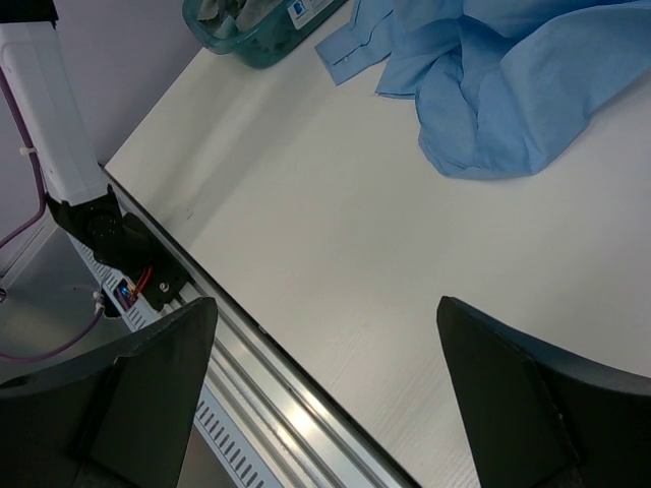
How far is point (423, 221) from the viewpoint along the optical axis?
45.6 cm

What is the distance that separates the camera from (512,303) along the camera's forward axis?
388 millimetres

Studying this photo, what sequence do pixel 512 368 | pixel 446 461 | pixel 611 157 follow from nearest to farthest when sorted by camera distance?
pixel 512 368 → pixel 446 461 → pixel 611 157

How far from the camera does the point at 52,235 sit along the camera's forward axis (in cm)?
75.0

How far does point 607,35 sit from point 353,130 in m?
0.292

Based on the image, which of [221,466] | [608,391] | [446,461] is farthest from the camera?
[221,466]

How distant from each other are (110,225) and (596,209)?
1.855ft

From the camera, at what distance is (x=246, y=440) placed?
44.6 cm

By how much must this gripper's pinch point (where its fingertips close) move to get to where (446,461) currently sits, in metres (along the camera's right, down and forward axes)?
(0.109, 0.176, 0.214)

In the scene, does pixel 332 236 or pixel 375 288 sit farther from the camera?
pixel 332 236

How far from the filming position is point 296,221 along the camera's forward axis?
1.740 feet

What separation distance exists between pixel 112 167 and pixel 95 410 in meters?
0.802

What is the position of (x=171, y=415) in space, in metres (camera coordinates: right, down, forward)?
(-0.043, 0.046, 0.108)

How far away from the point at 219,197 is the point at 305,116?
179mm

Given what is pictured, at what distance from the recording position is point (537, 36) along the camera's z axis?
0.369 metres

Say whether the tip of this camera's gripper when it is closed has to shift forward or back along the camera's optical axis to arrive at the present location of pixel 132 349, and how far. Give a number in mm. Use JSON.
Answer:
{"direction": "back", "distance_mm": 56}

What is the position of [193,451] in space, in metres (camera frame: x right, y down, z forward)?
(-0.161, 0.241, 0.468)

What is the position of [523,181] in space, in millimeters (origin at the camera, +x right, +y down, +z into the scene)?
(209, -72, 426)

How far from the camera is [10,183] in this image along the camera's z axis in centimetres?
71.1

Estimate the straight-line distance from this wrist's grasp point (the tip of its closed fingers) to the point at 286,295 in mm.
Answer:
352

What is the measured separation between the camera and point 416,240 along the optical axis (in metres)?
0.452

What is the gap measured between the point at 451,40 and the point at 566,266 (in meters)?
0.321

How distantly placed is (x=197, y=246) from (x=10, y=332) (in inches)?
16.18

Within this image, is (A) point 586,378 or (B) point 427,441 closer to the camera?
(A) point 586,378

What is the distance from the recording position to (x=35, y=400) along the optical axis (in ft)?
0.193

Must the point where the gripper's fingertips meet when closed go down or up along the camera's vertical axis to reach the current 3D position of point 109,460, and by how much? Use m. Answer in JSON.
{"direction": "down", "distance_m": 0.023}

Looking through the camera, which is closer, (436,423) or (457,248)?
(436,423)
